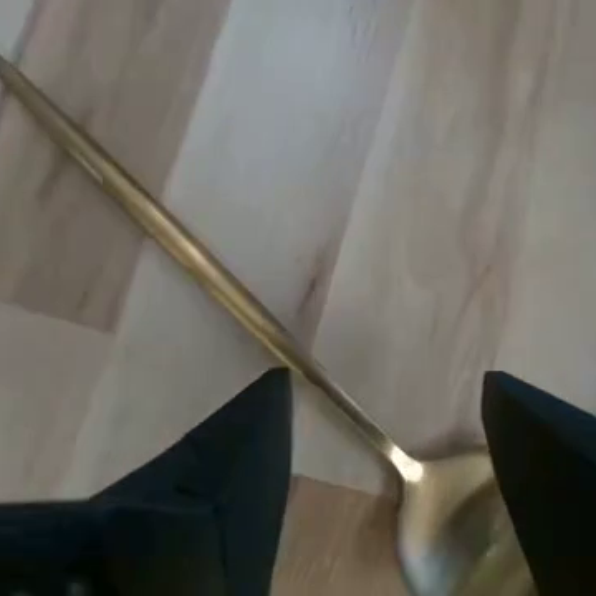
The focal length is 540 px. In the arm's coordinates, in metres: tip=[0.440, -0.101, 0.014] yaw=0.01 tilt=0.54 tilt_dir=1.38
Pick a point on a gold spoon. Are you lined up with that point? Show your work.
Gold spoon: pixel (449, 522)
Going straight down, the gripper lands at: (387, 389)
Gap right in the picture ≈ 0.015 m
Gap up in the picture ≈ -0.030 m
Picture right, in the arm's axes = (cos(yaw), sin(yaw)) = (cos(0.01), sin(0.01)) = (1.000, 0.010)
Picture up, in the arm's axes = (-sin(yaw), cos(yaw)) = (-0.010, 1.000)
Move = gap right × picture right + gap up × picture up = 0.015 × (1.000, 0.010) + (-0.030) × (-0.010, 1.000) = (0.015, -0.030) m
Target = tip + move = (0.440, -0.101) + (0.015, -0.030) = (0.455, -0.131) m
Distance to move = √(0.015² + (-0.030)²) = 0.034 m
Lined up (within 0.02 m)? 0.034 ≥ 0.02, so no
